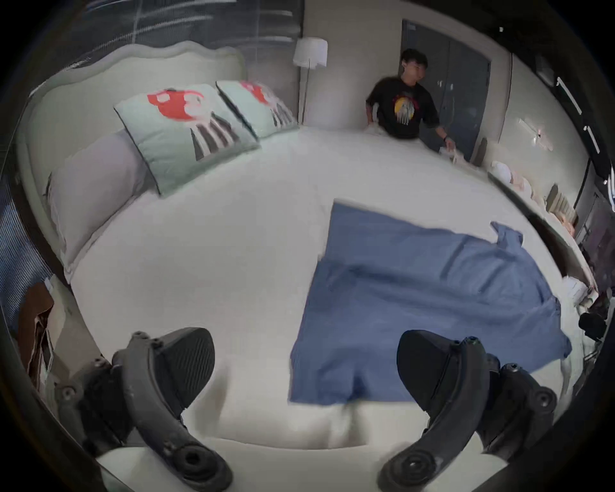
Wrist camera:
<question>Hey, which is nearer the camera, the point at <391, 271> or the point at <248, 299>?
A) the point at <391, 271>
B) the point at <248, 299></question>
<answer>B) the point at <248, 299></answer>
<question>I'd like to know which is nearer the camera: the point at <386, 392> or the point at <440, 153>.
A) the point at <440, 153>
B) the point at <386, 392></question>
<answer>B) the point at <386, 392></answer>
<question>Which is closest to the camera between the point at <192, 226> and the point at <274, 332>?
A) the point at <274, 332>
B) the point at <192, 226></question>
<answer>A) the point at <274, 332></answer>
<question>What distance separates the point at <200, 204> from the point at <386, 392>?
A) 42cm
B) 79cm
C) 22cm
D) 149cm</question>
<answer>A) 42cm</answer>
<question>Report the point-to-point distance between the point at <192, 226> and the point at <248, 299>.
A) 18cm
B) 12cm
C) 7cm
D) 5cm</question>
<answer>A) 18cm</answer>
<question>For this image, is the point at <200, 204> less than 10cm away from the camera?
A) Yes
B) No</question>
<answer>B) No</answer>
